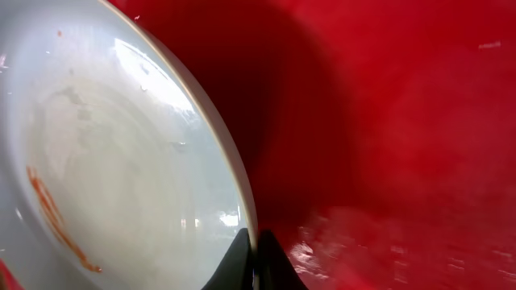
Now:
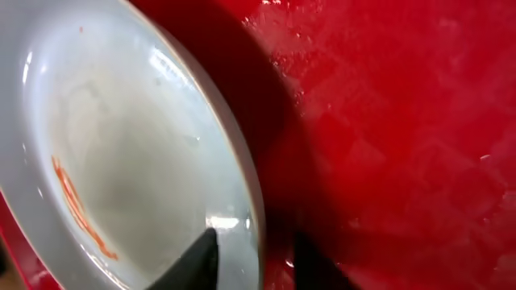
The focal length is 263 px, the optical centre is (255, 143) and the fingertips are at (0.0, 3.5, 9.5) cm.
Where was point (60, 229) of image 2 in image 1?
[41, 247]
